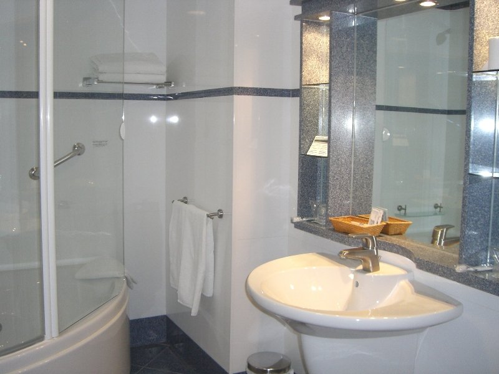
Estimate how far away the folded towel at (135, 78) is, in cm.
306.4
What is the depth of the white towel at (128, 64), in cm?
305.4
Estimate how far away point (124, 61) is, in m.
2.998
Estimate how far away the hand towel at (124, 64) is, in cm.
305.4
